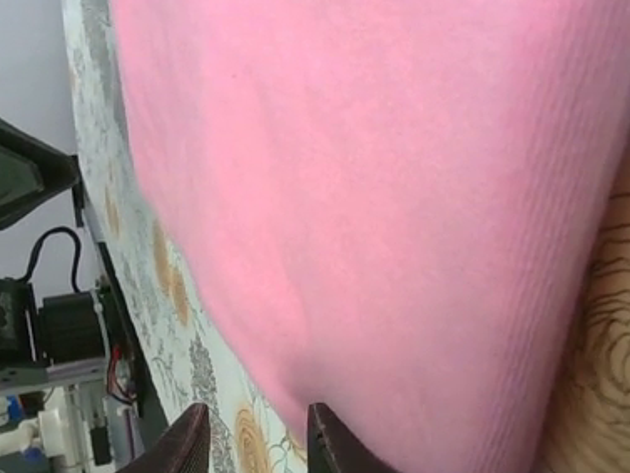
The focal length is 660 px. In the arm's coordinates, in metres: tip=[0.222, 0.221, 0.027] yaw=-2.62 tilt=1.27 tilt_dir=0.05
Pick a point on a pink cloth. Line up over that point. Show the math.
Pink cloth: pixel (380, 114)
Going straight down, the gripper lands at: (297, 408)
Gap right in the image ≈ 0.035 m
Gap up in the image ≈ 0.069 m
Image right, in the arm's axes = (cos(yaw), sin(yaw)) = (cos(-2.62), sin(-2.62)) = (-0.867, -0.498)
Image up, in the arm's axes = (-sin(yaw), cos(yaw)) = (0.498, -0.867)
Move = gap right × image right + gap up × image up = 0.035 × (-0.867, -0.498) + 0.069 × (0.498, -0.867) = (0.004, -0.077) m
Goal = tip + move = (0.222, 0.221) + (0.004, -0.077) = (0.226, 0.144) m
Distance to move = √(0.004² + (-0.077)²) = 0.077 m
Lined up to begin with (within 0.02 m)? 0.077 ≥ 0.02, so no
